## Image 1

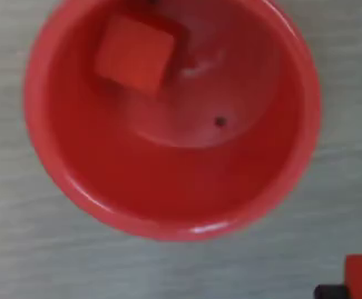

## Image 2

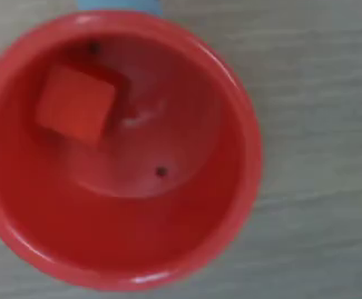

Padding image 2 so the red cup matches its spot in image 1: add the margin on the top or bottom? Bottom
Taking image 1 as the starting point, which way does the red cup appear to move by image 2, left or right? Left
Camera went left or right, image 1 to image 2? Right
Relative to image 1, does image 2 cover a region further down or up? Up
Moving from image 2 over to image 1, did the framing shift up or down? Down
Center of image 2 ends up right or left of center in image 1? Right
